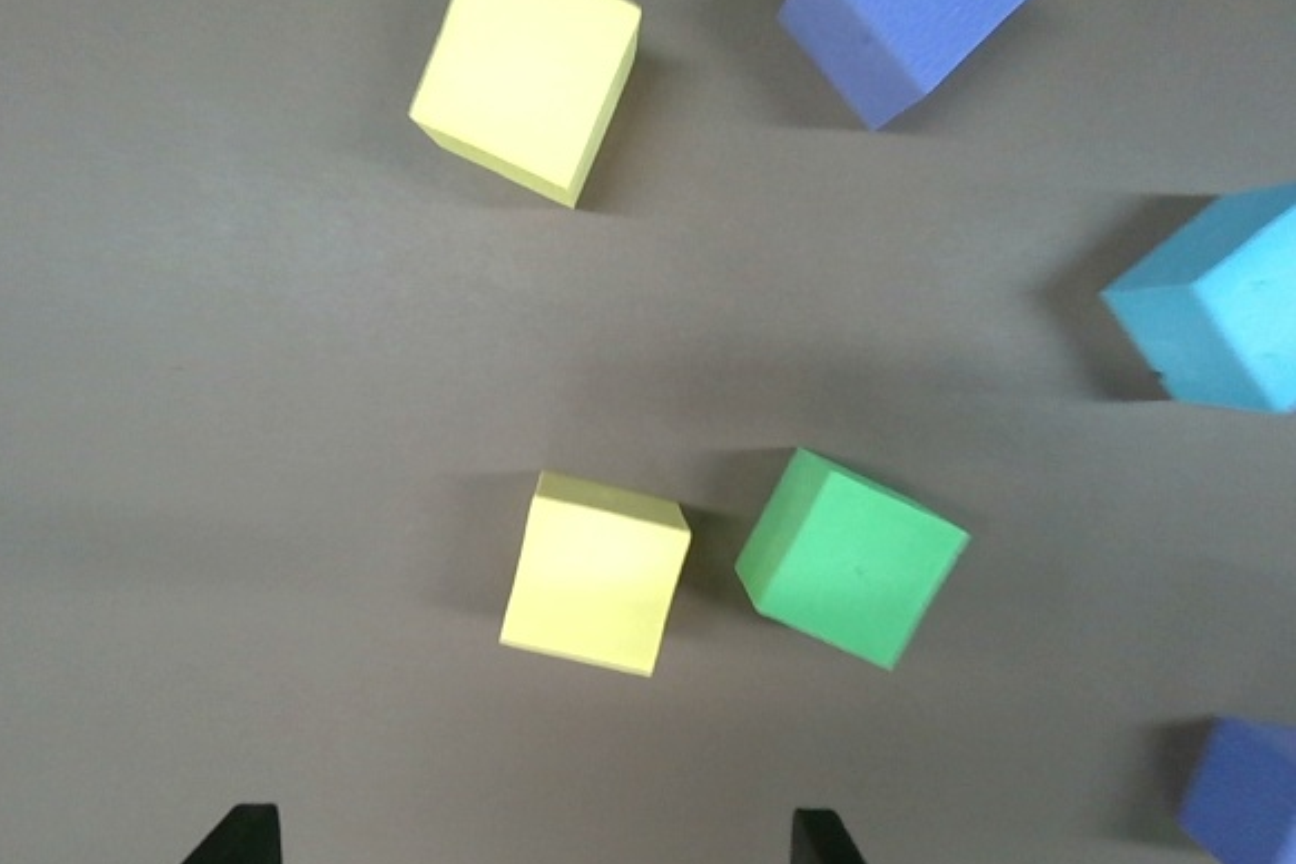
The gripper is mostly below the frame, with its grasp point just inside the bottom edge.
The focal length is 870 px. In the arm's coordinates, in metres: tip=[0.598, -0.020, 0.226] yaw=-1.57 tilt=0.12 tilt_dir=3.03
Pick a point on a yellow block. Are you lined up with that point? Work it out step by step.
Yellow block: at (600, 560)
Going straight down, the gripper lands at: (569, 600)
Offset right in the image ≈ 0.012 m
Offset up in the image ≈ 0.016 m
Image right, in the arm's axes = (cos(yaw), sin(yaw)) = (cos(-1.57), sin(-1.57)) = (0.001, -1.000)
Image up, in the arm's axes = (-sin(yaw), cos(yaw)) = (1.000, 0.001)
Move = offset right × image right + offset up × image up = 0.012 × (0.001, -1.000) + 0.016 × (1.000, 0.001) = (0.016, -0.012) m
Goal = tip + move = (0.598, -0.020) + (0.016, -0.012) = (0.614, -0.032) m
Length of the move = √(0.016² + (-0.012)²) = 0.02000 m
Lined up (within 0.02 m)? 0.02000 ≥ 0.02, so no
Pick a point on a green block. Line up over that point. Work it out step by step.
Green block: at (842, 560)
Going straight down, the gripper lands at: (569, 600)
Offset right in the image ≈ 0.105 m
Offset up in the image ≈ 0.013 m
Image right, in the arm's axes = (cos(yaw), sin(yaw)) = (cos(-1.57), sin(-1.57)) = (0.001, -1.000)
Image up, in the arm's axes = (-sin(yaw), cos(yaw)) = (1.000, 0.001)
Move = offset right × image right + offset up × image up = 0.105 × (0.001, -1.000) + 0.013 × (1.000, 0.001) = (0.013, -0.105) m
Goal = tip + move = (0.598, -0.020) + (0.013, -0.105) = (0.611, -0.125) m
Length of the move = √(0.013² + (-0.105)²) = 0.106 m
Lined up already (within 0.02 m)? 0.106 ≥ 0.02, so no
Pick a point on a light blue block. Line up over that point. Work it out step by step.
Light blue block: at (1203, 303)
Going straight down, the gripper lands at: (569, 600)
Offset right in the image ≈ 0.231 m
Offset up in the image ≈ 0.107 m
Image right, in the arm's axes = (cos(yaw), sin(yaw)) = (cos(-1.57), sin(-1.57)) = (0.001, -1.000)
Image up, in the arm's axes = (-sin(yaw), cos(yaw)) = (1.000, 0.001)
Move = offset right × image right + offset up × image up = 0.231 × (0.001, -1.000) + 0.107 × (1.000, 0.001) = (0.107, -0.231) m
Goal = tip + move = (0.598, -0.020) + (0.107, -0.231) = (0.705, -0.251) m
Length of the move = √(0.107² + (-0.231)²) = 0.255 m
Lined up already (within 0.02 m)? 0.255 ≥ 0.02, so no
